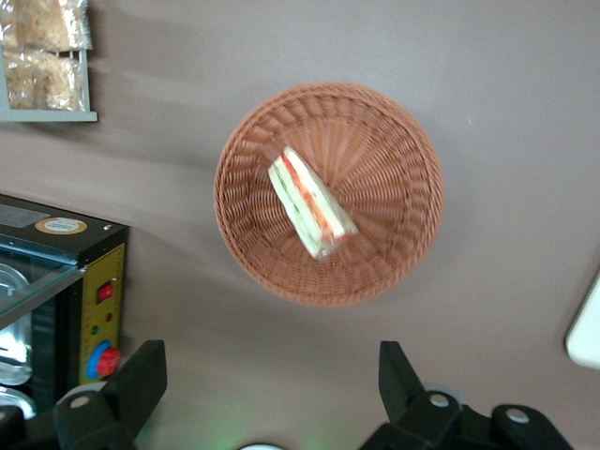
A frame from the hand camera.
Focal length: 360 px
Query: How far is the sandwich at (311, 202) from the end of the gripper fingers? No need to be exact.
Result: Around 28 cm, I'd say.
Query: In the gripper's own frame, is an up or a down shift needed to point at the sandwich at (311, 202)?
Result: It's up.
